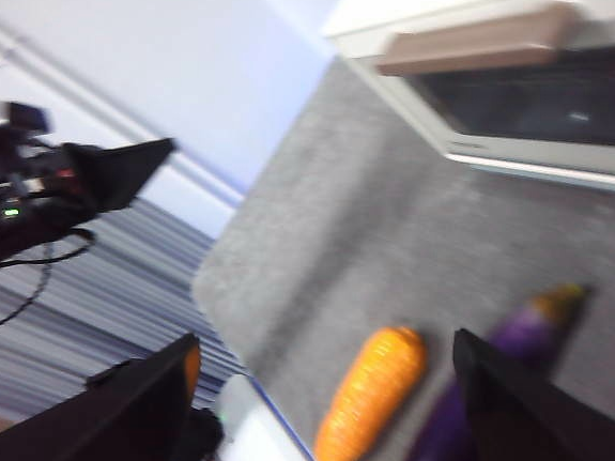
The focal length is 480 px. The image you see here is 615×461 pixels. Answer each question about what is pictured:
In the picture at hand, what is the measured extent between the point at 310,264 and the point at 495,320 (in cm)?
28.1

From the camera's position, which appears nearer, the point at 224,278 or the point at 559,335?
the point at 559,335

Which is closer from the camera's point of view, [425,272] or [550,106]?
[550,106]

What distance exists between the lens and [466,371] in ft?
0.36

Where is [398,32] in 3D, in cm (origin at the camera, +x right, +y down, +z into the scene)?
(6.0, -13.0, 31.5)

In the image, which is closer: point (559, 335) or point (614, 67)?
point (614, 67)

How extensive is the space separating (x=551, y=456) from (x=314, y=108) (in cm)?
83.4

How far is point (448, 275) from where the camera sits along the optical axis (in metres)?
0.44

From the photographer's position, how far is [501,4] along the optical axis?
0.768ft

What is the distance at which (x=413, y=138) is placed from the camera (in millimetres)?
591

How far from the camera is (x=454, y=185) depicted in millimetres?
493

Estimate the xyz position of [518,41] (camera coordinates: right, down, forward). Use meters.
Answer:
(0.099, -0.089, 0.224)

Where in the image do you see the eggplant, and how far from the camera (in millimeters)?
(516,334), 330 millimeters

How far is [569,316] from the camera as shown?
13.02 inches

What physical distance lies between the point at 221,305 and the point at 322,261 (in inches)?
8.63

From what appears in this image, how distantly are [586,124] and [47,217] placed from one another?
0.39m

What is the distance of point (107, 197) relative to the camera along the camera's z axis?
40.7cm

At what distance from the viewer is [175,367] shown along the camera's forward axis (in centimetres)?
10.5
